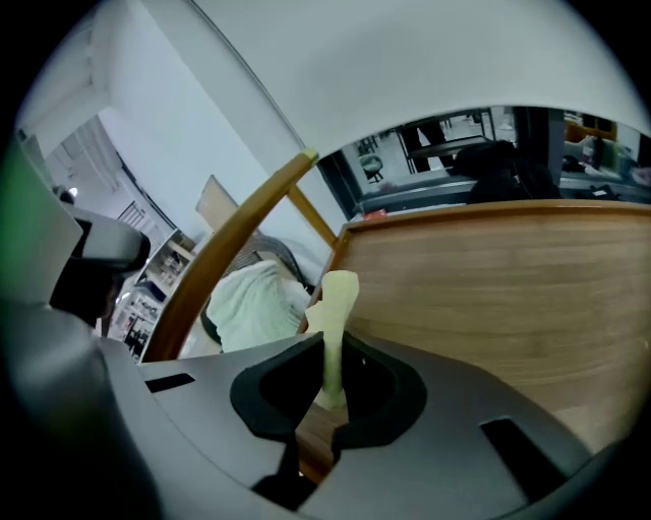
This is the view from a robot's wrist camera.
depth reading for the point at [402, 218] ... 0.187 m
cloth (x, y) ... [337, 300]
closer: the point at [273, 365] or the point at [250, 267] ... The point at [273, 365]
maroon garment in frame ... No
